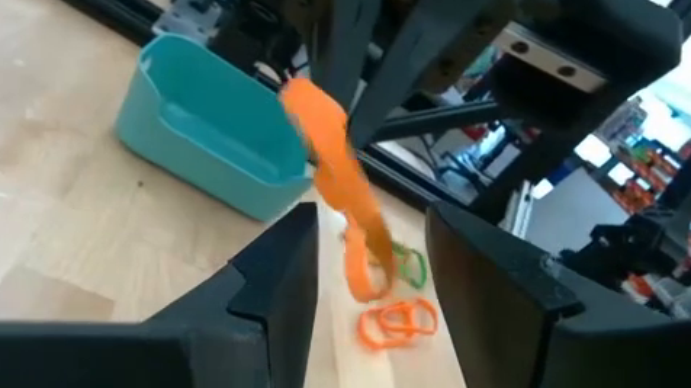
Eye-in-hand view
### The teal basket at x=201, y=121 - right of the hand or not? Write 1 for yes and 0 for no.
0

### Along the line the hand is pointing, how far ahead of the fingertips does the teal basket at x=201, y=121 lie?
11 inches

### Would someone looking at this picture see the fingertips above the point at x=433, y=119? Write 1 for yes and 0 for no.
0

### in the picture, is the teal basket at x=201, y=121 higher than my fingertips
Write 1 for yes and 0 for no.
1

